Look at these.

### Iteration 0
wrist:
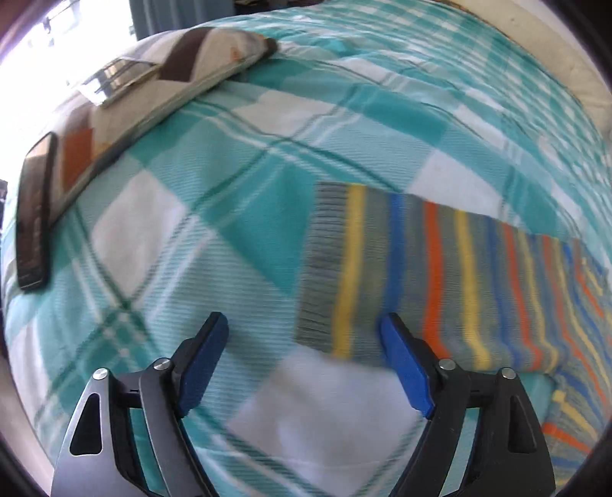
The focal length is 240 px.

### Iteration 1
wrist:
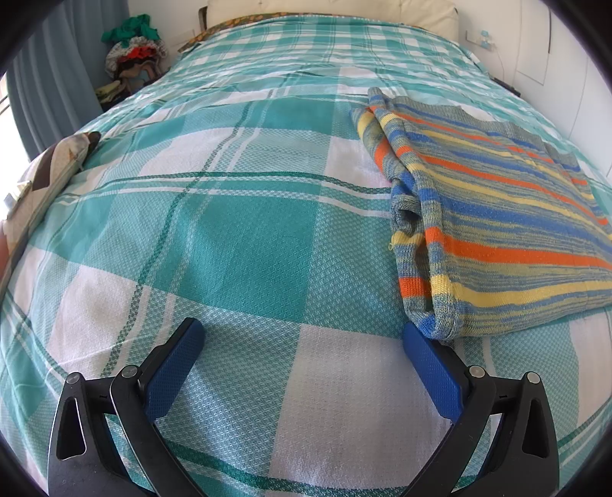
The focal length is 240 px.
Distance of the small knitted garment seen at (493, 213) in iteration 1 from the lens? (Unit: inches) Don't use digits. five inches
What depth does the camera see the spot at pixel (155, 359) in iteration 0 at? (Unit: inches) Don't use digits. four inches
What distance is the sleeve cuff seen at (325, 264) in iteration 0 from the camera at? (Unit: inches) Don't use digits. five inches
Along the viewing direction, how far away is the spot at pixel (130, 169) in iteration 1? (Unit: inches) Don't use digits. seven inches
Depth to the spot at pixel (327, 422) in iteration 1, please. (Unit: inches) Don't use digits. three inches
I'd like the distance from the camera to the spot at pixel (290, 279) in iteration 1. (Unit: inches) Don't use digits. four inches
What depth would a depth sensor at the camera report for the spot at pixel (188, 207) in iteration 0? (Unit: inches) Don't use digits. five inches
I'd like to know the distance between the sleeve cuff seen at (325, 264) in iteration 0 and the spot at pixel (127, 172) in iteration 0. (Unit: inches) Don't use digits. seven inches
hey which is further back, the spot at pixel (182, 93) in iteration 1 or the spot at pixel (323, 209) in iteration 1 the spot at pixel (182, 93) in iteration 1
